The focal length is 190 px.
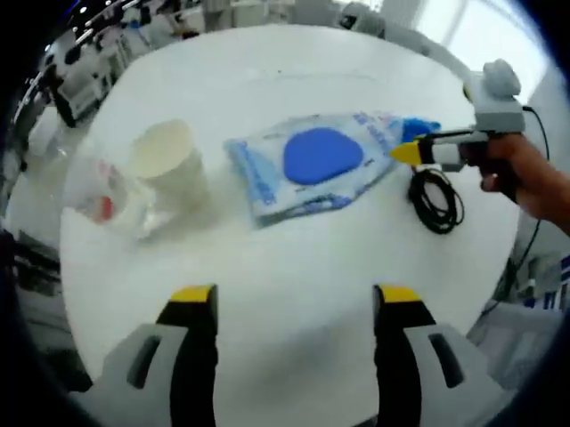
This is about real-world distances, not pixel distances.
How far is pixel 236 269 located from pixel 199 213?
2.88 inches

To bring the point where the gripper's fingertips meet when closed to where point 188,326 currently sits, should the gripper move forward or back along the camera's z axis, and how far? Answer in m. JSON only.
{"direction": "back", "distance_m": 0.061}

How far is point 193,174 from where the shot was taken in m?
0.146

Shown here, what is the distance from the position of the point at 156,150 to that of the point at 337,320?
0.746 feet

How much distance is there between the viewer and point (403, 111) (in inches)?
12.68

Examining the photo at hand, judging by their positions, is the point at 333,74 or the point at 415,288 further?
the point at 333,74

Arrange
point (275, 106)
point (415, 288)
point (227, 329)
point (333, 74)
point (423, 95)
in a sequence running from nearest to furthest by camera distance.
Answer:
point (227, 329) < point (415, 288) < point (275, 106) < point (333, 74) < point (423, 95)

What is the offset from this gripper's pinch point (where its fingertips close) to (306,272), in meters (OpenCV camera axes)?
(0.017, 0.012, 0.054)

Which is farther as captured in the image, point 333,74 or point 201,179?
point 333,74

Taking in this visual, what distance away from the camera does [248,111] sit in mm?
259

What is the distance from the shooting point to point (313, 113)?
0.271 meters

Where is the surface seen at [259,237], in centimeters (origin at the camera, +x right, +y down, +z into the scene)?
(-3.2, 2.8, 18.8)

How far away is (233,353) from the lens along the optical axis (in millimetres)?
137

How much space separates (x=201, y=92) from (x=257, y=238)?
29.6 centimetres

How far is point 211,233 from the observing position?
18.3 cm

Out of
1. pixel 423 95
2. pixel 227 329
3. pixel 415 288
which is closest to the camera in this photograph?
pixel 227 329

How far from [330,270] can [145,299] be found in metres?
0.206

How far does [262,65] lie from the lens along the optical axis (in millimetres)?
333

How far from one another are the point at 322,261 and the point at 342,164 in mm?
119

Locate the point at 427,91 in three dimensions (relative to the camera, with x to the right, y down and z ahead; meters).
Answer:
(0.474, -0.412, 0.431)

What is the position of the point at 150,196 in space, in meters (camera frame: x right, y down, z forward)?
(-0.178, -0.017, 0.188)

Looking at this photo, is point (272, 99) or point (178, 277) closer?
point (178, 277)

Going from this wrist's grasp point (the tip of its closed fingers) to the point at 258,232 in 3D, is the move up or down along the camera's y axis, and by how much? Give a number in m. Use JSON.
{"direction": "up", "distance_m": 0.027}

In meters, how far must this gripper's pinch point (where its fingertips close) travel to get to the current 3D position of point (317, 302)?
0.065

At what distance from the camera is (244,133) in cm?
23.8

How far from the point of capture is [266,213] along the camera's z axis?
0.617 ft

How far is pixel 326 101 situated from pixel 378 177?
16.5cm
